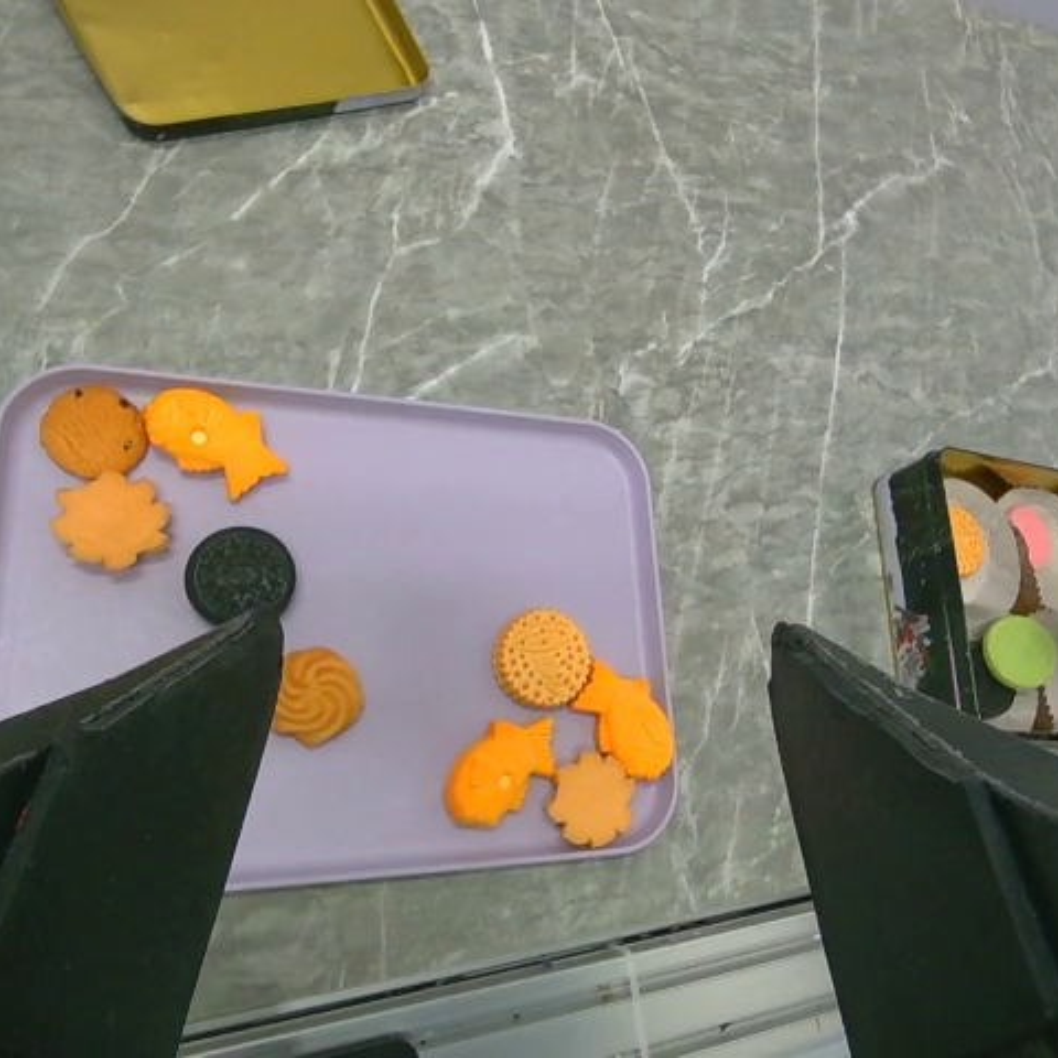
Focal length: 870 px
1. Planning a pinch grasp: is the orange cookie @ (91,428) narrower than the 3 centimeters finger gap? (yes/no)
no
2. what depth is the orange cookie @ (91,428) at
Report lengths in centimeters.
36.8 centimeters
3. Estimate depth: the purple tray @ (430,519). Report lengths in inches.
16.8 inches
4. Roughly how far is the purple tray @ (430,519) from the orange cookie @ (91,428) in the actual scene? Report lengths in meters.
0.154 meters
